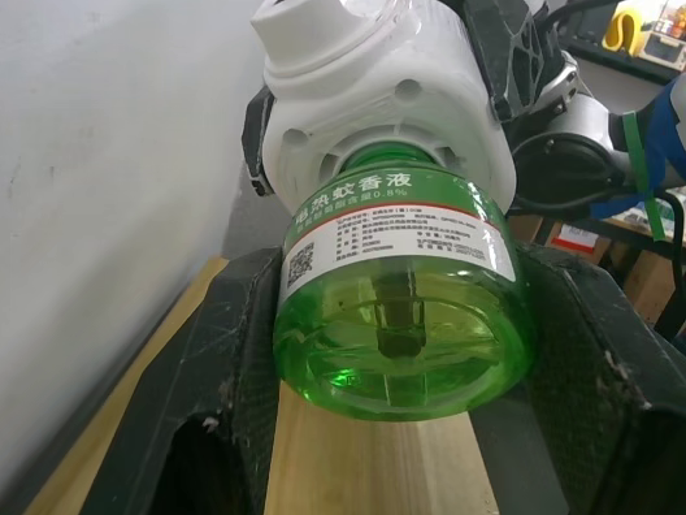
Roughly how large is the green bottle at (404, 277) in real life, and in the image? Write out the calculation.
Physical span ≈ 5.2 cm
Edges: (404, 146), (404, 419)
Span in the image = 419 - 146 = 273 px
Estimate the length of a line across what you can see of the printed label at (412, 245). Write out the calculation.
Physical span ≈ 3.4 cm
Edges: (286, 257), (502, 237)
Span in the image = sqrt((502 - 286)^2 + (257 - 237)^2) = 217 px
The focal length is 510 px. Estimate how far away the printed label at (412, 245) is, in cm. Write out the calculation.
Depth = focal length * physical span / span in the image = 510 * 3.4 / 217 = 8.0 cm
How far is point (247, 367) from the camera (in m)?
0.065
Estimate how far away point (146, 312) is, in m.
0.463
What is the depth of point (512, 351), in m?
0.077
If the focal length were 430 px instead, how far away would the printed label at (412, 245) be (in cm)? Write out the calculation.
Depth = focal length * physical span / span in the image = 430 * 3.4 / 217 = 6.7 cm
